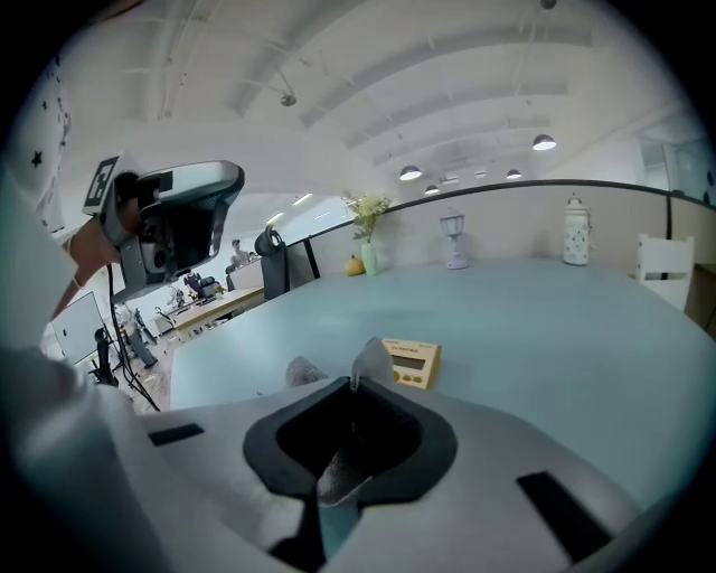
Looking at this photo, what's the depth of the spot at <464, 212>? Looking through the camera, the spot at <464, 212> is about 504 millimetres away.
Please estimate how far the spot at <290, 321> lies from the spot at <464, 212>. The vector from the spot at <290, 321> to the spot at <464, 212> has a length of 662 millimetres.
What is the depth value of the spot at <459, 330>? The spot at <459, 330> sits 220 millimetres from the camera.
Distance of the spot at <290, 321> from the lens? The spot at <290, 321> appears at a camera distance of 409 millimetres.
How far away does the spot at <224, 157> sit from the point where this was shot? Looking through the camera, the spot at <224, 157> is about 1601 millimetres away.
